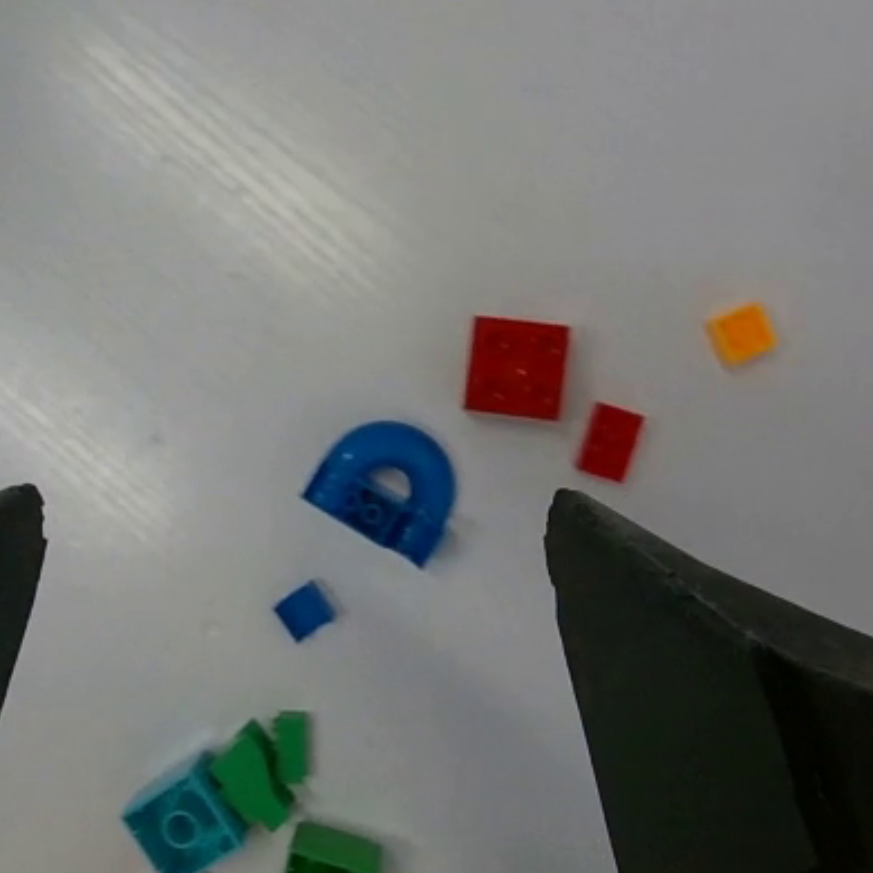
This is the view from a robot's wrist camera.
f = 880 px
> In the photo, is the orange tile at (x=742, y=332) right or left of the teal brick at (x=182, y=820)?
Right.
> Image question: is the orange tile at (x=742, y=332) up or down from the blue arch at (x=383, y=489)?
Up.
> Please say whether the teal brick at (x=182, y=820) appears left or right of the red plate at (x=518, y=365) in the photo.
Left.
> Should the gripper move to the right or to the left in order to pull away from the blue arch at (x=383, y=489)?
Left.
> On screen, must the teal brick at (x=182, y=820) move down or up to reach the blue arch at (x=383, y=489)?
Up.
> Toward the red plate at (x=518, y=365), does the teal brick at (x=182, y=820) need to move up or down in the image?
Up.
